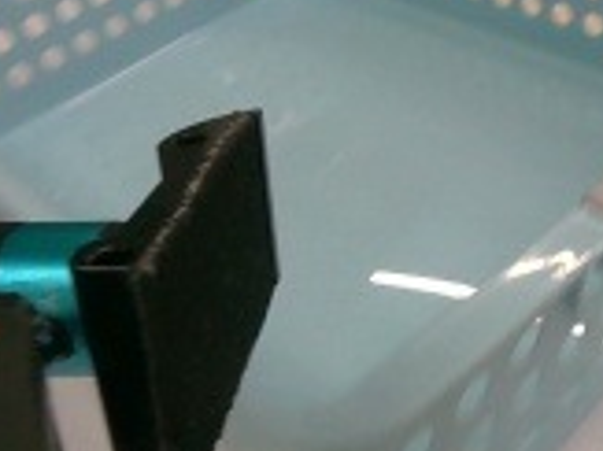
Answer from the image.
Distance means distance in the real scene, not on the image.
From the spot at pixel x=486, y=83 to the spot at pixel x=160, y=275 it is 25 cm.
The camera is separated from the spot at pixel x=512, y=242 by 24 cm.
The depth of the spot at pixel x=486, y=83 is 31 cm.
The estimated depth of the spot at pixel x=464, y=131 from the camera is 29 cm.
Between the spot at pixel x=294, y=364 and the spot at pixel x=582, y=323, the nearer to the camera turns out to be the spot at pixel x=582, y=323.
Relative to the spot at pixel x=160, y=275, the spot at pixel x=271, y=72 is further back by 27 cm.
